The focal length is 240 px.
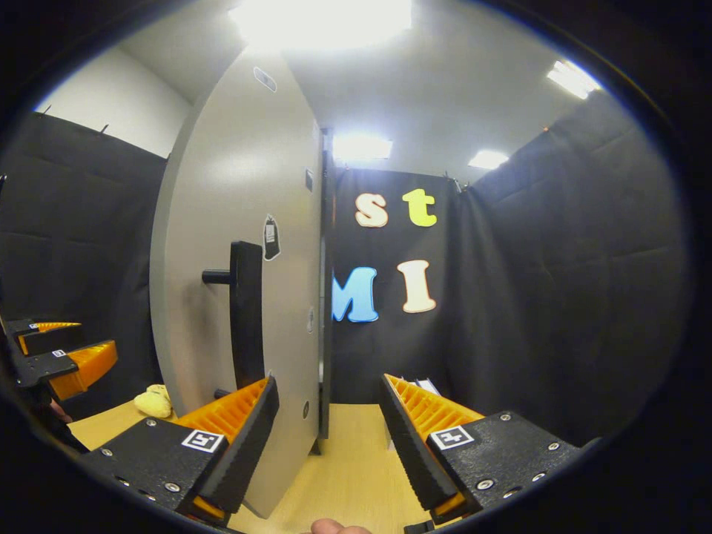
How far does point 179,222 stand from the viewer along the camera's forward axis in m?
0.104

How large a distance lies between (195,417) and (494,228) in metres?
1.184

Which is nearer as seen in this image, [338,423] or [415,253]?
[338,423]

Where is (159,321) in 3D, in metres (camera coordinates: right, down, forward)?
(-0.104, 0.033, 0.091)

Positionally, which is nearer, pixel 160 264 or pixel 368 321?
pixel 160 264

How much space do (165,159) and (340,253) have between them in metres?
1.149

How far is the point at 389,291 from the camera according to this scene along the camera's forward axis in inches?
43.75

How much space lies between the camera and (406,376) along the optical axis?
98.9 cm

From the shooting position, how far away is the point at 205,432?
0.056 meters

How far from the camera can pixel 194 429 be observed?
0.056m

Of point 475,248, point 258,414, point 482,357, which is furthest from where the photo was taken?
point 475,248

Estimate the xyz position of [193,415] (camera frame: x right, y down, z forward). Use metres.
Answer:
(-0.075, 0.081, 0.070)

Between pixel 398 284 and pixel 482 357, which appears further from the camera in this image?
pixel 398 284

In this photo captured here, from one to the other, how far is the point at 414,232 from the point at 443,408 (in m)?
1.181

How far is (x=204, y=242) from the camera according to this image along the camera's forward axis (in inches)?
5.02

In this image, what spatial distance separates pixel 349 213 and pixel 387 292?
0.511m

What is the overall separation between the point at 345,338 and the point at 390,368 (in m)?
0.269

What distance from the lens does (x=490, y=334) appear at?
0.852 metres

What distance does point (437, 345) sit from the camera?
1042 mm

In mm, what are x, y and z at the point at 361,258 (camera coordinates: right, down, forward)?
(28, -47, 1160)

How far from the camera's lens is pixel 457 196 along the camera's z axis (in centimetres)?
126.5

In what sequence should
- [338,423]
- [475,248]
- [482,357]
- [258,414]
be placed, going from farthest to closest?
[475,248] > [482,357] > [338,423] > [258,414]

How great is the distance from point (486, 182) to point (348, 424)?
1.324 metres
